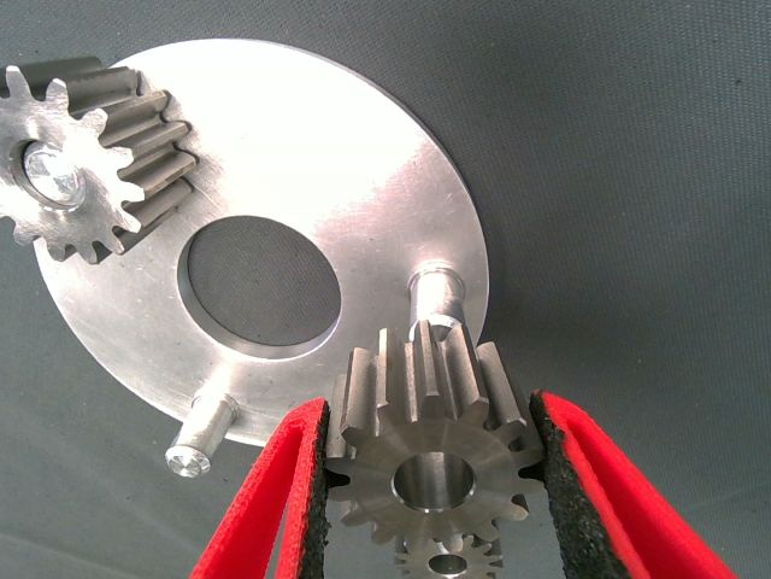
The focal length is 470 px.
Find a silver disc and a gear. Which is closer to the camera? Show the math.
Silver disc: at (304, 147), depth ≈ 11.5 cm
Gear: at (92, 165), depth ≈ 9.0 cm
Comparison: 9.0 < 11.5
Closer to the camera: gear
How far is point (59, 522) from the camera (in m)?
0.221
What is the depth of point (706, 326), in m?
0.140
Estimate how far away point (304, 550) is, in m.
0.062
